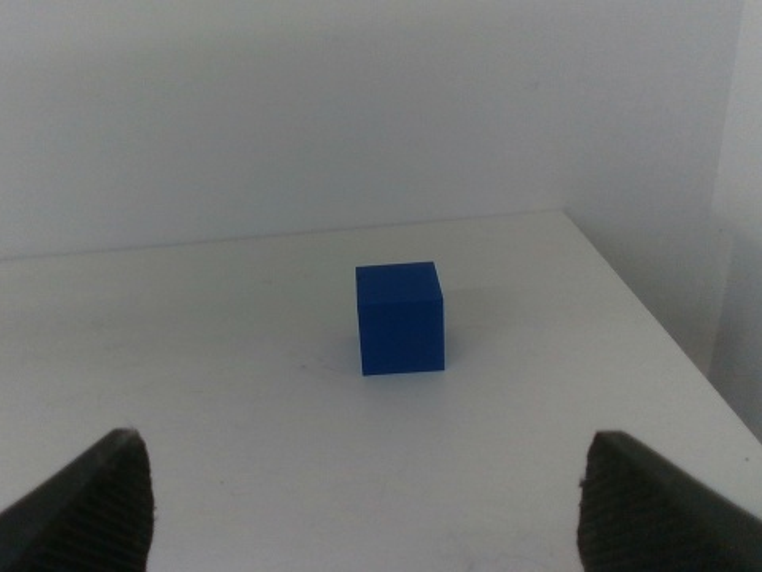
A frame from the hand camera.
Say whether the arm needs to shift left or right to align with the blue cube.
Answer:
Compared with the jaws, the blue cube is off to the right.
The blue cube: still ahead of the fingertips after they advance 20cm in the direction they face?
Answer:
yes
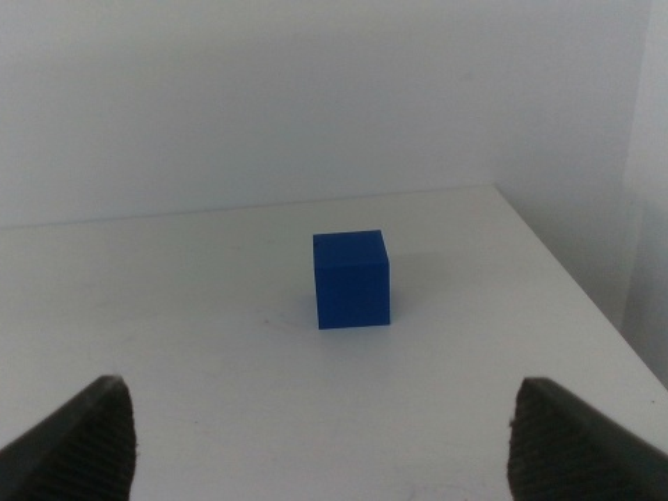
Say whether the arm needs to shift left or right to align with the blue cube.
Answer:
Compared with the jaws, the blue cube is off to the right.
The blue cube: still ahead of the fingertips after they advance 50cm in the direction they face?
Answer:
no
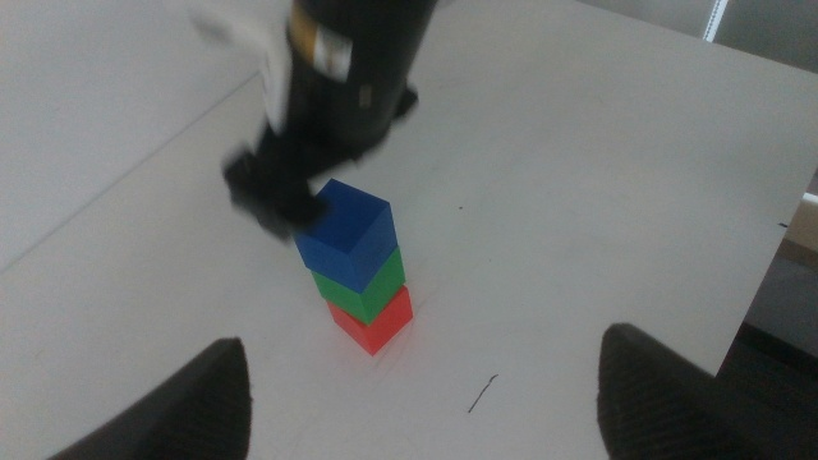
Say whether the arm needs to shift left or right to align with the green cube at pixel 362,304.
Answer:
Compared with the jaws, the green cube at pixel 362,304 is off to the left.
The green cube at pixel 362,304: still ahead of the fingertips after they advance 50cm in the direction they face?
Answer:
no
